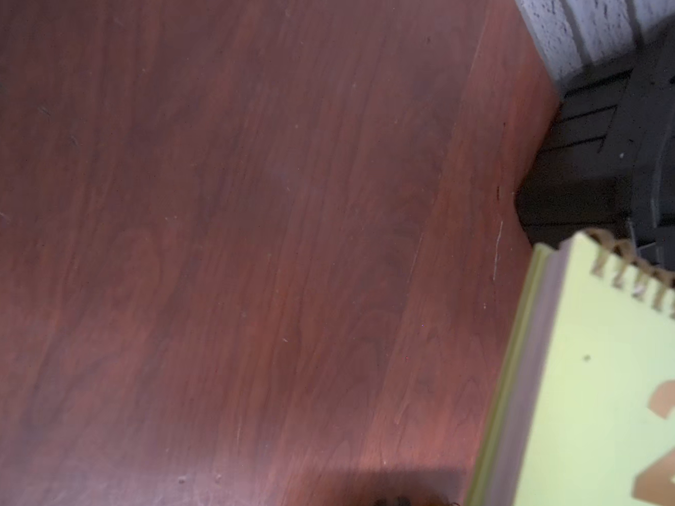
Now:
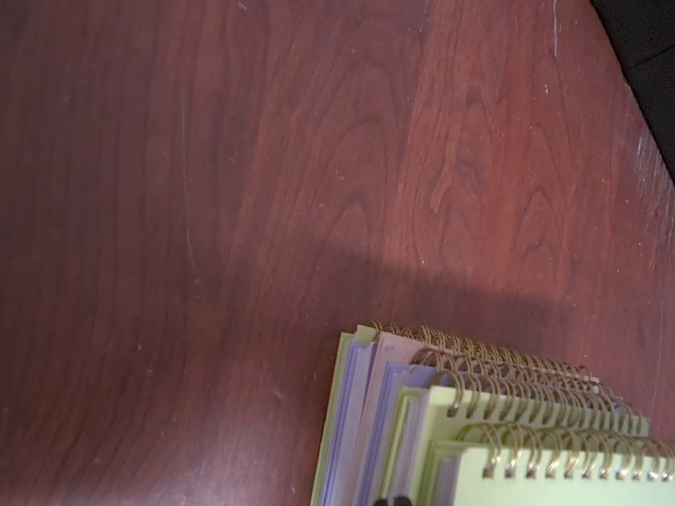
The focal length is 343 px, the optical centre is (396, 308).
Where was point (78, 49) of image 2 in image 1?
[180, 411]
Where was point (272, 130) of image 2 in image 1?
[295, 414]
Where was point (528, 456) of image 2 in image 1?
moved
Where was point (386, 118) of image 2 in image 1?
[371, 374]
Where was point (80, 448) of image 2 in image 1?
out of view
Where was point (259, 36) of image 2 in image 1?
[294, 355]
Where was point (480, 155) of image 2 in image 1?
[432, 372]
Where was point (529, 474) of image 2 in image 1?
moved
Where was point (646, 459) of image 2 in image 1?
moved
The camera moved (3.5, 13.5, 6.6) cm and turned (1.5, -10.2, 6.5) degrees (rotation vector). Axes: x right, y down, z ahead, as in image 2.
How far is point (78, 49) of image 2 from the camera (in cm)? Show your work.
In image 1: (180, 411)
Lens distortion: small, but non-square pixels can throw off triangulation
Depth ≈ 10.7 cm
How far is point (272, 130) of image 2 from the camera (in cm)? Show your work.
In image 1: (295, 414)
Lens distortion: small, but non-square pixels can throw off triangulation
Depth ≈ 13.8 cm
